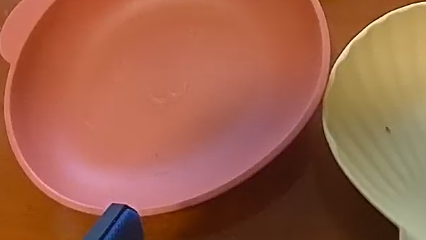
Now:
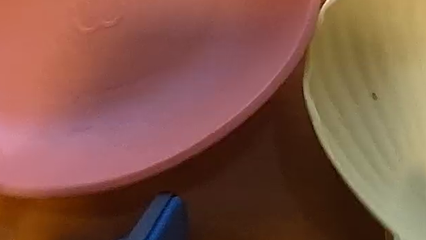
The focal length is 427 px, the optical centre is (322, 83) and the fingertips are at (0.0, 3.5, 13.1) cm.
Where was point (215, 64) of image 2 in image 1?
[256, 117]
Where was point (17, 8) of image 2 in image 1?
[104, 89]
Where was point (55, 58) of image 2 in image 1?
[138, 123]
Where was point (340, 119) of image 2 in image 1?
[359, 150]
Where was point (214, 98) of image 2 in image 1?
[255, 142]
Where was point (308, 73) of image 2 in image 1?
[327, 117]
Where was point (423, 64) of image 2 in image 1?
out of view
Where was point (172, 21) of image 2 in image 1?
[223, 90]
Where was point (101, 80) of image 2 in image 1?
[173, 137]
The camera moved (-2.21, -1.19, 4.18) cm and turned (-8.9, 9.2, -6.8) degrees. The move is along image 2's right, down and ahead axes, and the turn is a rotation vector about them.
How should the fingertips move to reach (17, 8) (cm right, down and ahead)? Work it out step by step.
In image 1: (104, 89)
Lens distortion: too large to triangulate
Depth ≈ 12.4 cm
Right of the camera ≈ -11.0 cm
Down from the camera ≈ -2.7 cm
Offset = (right, down, depth) - fingertips = (-11.0, -2.7, 12.4) - (0.0, 3.5, 13.1) = (-11.0, -6.2, -0.7) cm
Between the fingers? no
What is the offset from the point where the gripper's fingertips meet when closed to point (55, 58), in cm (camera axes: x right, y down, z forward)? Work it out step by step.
In image 1: (138, 123)
Lens distortion: too large to triangulate
Depth ≈ 12.4 cm
Right of the camera ≈ -9.0 cm
Down from the camera ≈ -0.9 cm
Offset = (right, down, depth) - fingertips = (-9.0, -0.9, 12.4) - (0.0, 3.5, 13.1) = (-9.0, -4.4, -0.7) cm
Between the fingers? no
